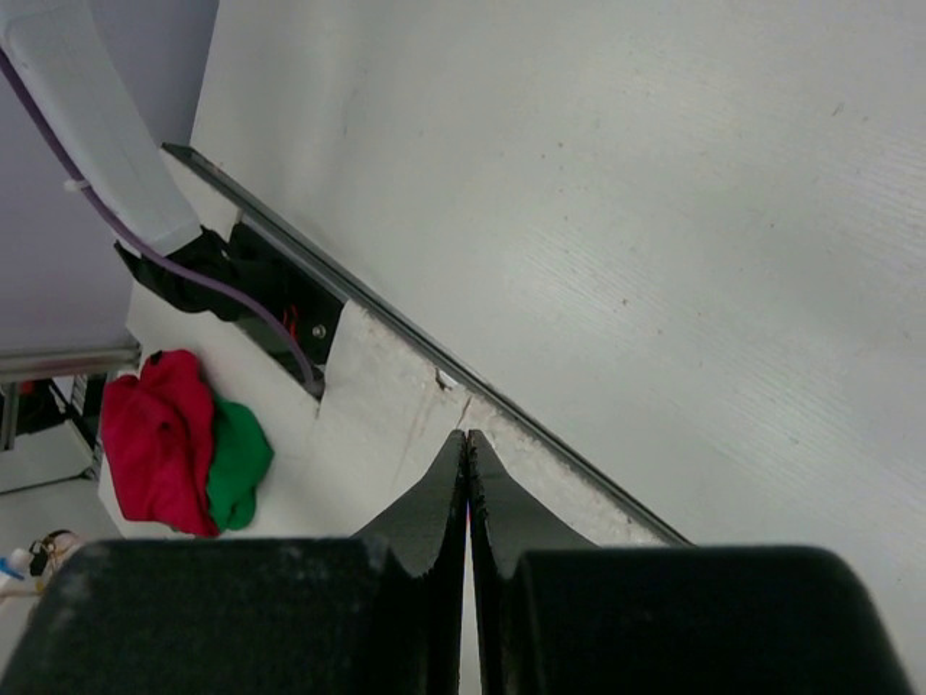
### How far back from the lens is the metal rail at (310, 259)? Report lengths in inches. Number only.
22.5

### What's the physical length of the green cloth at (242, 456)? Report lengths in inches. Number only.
5.8

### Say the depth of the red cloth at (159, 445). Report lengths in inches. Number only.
25.9

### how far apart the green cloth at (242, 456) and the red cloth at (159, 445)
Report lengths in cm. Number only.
10.0

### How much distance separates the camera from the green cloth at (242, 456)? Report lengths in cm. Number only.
65.4

